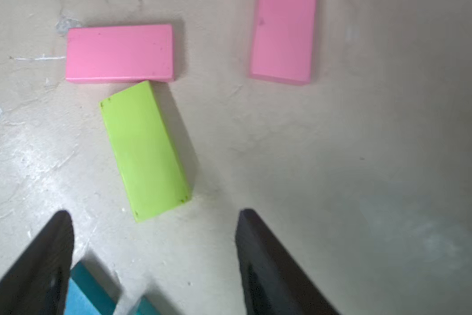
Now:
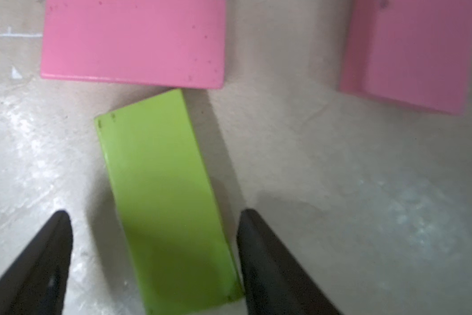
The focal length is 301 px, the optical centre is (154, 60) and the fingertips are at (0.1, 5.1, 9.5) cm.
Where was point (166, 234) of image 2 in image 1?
[143, 168]
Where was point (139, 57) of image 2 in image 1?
[123, 64]
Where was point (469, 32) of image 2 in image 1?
[310, 35]
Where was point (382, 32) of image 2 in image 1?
[260, 39]
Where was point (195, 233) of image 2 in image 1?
[161, 168]
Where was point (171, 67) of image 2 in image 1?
[142, 69]
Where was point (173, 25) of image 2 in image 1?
[143, 43]
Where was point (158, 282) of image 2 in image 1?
[140, 196]
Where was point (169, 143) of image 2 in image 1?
[143, 115]
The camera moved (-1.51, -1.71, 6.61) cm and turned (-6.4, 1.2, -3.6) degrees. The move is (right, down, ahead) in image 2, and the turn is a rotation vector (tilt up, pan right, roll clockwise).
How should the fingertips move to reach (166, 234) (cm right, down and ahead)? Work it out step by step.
Match in image 1: (143, 168)
Lens distortion: small
Corrected for the turn = (143, 168) rotated by (6.4, -1.2, 3.6) degrees = (132, 130)
Disparity in y = 130 - 234 = -104 px
Pixels from centre = 130 - 60 = 70 px
Depth = (focal length * move down - pixels from centre * move ahead) / disparity = (301 * (-1.71) - 70 * 6.61) / (-104) = (-514.71 - 462.7) / (-104) = -977.41 / (-104) = 9.4 cm
Right of the camera: about 0.4 cm
Down from the camera: about 5.0 cm
Offset = (right, down, depth) - fingertips = (0.4, 5.0, 9.4) - (0.1, 5.1, 9.5) = (0.3, -0.1, -0.1) cm
Between the fingers? yes
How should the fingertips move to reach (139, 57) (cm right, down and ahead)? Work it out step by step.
Match in image 1: (123, 64)
Lens distortion: small
Corrected for the turn = (123, 64) rotated by (6.4, -1.2, 3.6) degrees = (117, 28)
Disparity in y = 28 - 57 = -29 px
Pixels from centre = 28 - 60 = -32 px
Depth = (focal length * move down - pixels from centre * move ahead) / disparity = (301 * (-1.71) - (-32) * 6.61) / (-29) = (-514.71 - (-211.52)) / (-29) = -303.19 / (-29) = 10.5 cm
Right of the camera = (x - centre x) * depth / focal length = (139 - 154) * 10.5 / 301 = -0.5 cm
Down from the camera = (y - centre y) * depth / focal length = (57 - 60) * 10.5 / 301 = -0.1 cm
Offset = (right, down, depth) - fingertips = (-0.5, -0.1, 10.5) - (0.1, 5.1, 9.5) = (-0.6, -5.2, 1.0) cm
Between the fingers? no
